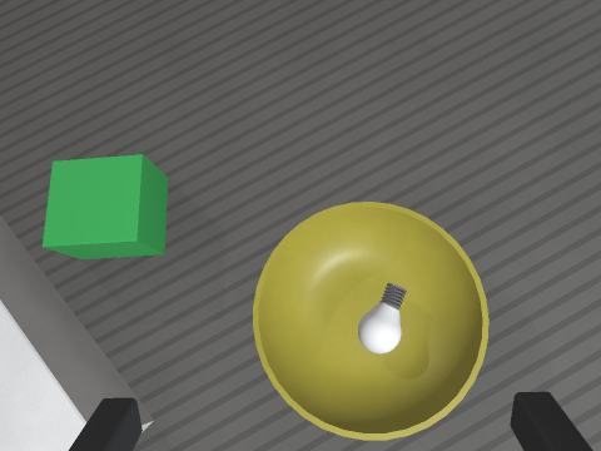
distance from camera to the block at (107, 207)?
Answer:
Approx. 246 mm.
At what distance from the camera does the bowl at (332, 302) appear?
Answer:
Approx. 254 mm.
Give me the depth of the bulb at (383, 322).
Answer:
Approx. 226 mm.
please estimate depth for the spot at (466, 231)
Answer:
Approx. 260 mm.
i need the depth for the spot at (518, 348)
Answer:
Approx. 240 mm.
I need the actual distance from the bowl at (332, 302) to the bulb at (383, 322), not the on-screen one.
Answer:
Approx. 37 mm.
Does the spot at (497, 213) appear closer to the camera than the spot at (249, 39) in this picture?
Answer:
Yes.
How far off is the spot at (232, 148) from whoever took this picture?
Answer:
Approx. 291 mm.
